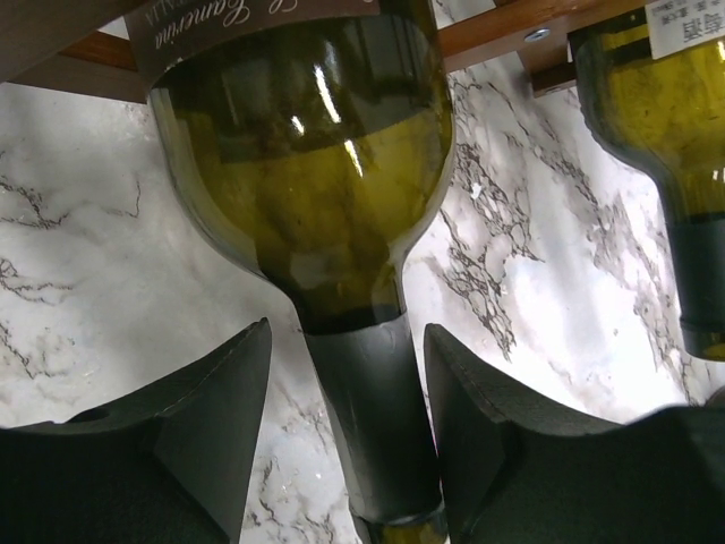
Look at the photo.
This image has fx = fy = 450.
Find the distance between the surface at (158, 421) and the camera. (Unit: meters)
About 0.071m.
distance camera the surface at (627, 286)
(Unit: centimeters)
That's 27.4cm.
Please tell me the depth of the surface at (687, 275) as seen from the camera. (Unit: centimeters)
Close to 17.8cm.
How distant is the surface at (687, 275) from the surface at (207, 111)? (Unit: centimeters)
Approximately 18.8cm.
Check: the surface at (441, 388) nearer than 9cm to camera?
no
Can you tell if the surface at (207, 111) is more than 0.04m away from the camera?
yes
